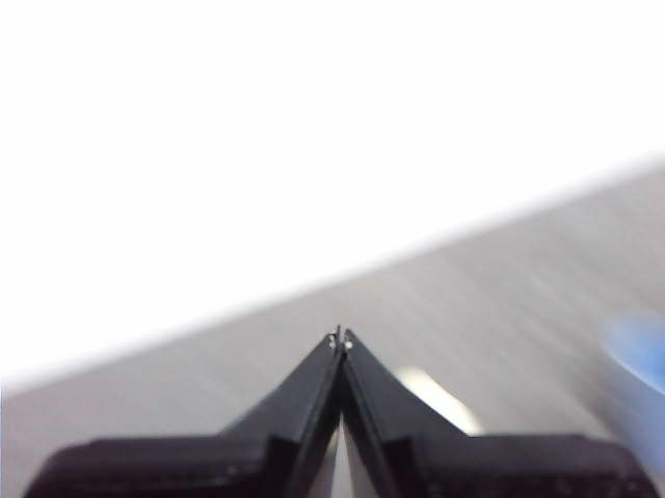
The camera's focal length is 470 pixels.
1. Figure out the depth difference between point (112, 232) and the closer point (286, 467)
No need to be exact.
Approx. 610 millimeters
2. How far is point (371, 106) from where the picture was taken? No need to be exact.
Approx. 751 millimeters
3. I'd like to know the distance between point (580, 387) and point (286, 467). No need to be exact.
Approx. 544 millimeters
